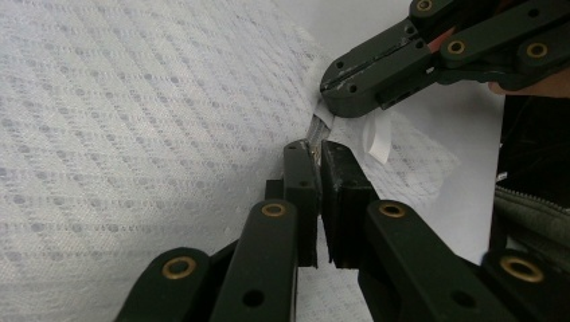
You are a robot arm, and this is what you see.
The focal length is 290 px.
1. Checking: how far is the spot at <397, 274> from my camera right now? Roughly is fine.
6 cm
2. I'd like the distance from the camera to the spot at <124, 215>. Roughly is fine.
8 cm
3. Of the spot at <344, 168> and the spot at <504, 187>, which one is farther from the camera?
the spot at <504, 187>
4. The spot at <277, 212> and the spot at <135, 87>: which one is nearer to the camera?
the spot at <277, 212>
